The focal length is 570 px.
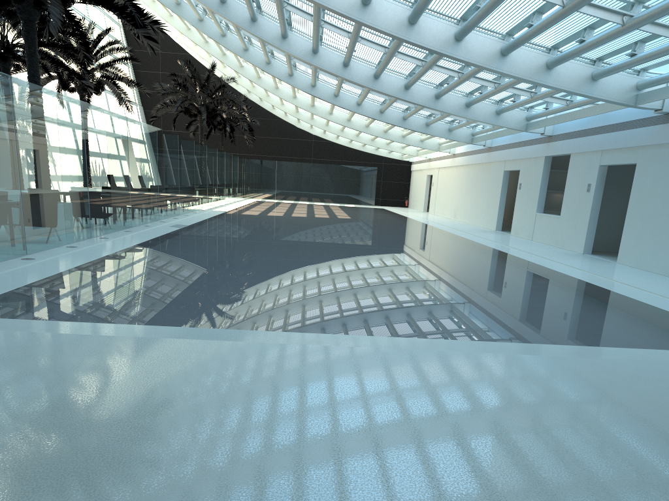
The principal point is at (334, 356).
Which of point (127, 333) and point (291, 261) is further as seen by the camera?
point (291, 261)

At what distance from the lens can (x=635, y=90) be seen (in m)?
11.5

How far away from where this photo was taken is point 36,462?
282 centimetres

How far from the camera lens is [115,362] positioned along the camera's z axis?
4.35m

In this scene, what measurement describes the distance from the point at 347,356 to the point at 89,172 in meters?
9.29

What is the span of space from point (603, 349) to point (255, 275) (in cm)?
518

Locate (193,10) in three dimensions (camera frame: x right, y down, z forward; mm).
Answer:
(-5307, -12984, 21370)

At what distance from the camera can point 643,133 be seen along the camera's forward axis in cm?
1264

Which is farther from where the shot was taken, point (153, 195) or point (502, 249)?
point (153, 195)

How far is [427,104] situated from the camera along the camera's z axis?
17.0 metres

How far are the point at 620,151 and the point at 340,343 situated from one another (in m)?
11.7

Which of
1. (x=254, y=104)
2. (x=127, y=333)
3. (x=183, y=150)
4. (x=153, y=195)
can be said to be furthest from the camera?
(x=254, y=104)

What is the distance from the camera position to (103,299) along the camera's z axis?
6.61 m

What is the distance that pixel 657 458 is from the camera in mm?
3299

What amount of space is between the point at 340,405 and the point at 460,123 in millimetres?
20110

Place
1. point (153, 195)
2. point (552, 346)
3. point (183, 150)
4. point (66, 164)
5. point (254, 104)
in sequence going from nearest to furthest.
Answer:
point (552, 346), point (66, 164), point (153, 195), point (183, 150), point (254, 104)

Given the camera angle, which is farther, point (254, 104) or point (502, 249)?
point (254, 104)

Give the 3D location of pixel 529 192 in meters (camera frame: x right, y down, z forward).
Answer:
(6.53, -5.51, 19.07)

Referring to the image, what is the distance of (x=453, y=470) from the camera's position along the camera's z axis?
118 inches

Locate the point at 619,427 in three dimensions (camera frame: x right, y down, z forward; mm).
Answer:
(1853, 465, 3709)

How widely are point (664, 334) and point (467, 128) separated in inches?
736

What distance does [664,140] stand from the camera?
38.9ft

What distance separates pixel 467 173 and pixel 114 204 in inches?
725
